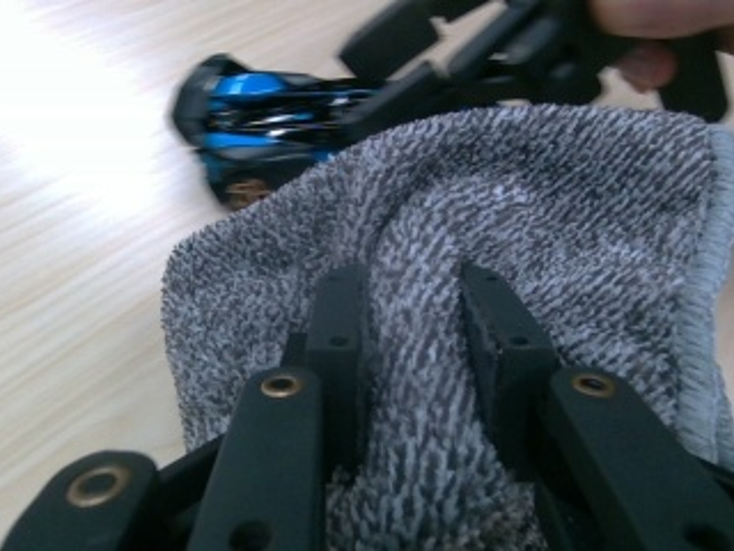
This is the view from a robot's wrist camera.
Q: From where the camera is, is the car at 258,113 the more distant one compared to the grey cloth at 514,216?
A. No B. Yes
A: B
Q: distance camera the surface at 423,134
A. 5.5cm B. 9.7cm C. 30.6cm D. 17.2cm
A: B
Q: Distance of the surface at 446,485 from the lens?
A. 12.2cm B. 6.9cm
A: B
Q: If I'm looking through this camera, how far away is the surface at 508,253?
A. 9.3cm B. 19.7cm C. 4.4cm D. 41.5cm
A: A
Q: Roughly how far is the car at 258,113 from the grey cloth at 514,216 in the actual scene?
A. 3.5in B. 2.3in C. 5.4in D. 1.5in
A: C
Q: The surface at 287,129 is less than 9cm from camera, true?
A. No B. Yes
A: A
